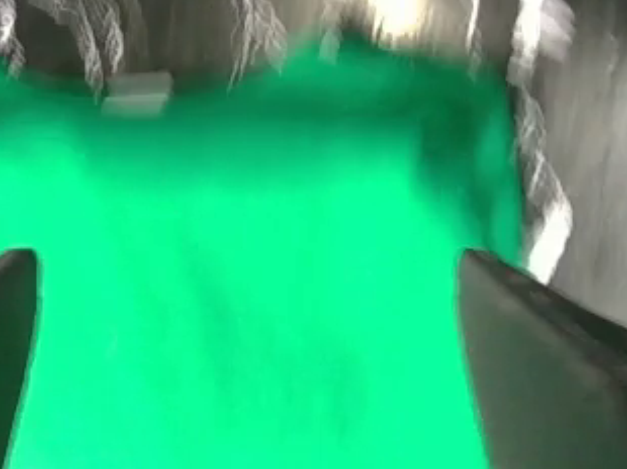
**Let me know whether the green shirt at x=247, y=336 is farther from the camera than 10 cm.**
Yes

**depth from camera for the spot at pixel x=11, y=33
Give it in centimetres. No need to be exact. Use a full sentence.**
The camera is separated from the spot at pixel x=11, y=33 by 28 cm.

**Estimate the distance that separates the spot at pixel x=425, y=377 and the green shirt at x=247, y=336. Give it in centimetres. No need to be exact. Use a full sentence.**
Measured in 3D, the distance from the spot at pixel x=425, y=377 to the green shirt at x=247, y=336 is 6 cm.

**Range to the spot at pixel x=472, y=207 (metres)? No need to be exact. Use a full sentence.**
Measured from the camera, the spot at pixel x=472, y=207 is 0.20 m away.

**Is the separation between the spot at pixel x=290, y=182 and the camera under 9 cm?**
No

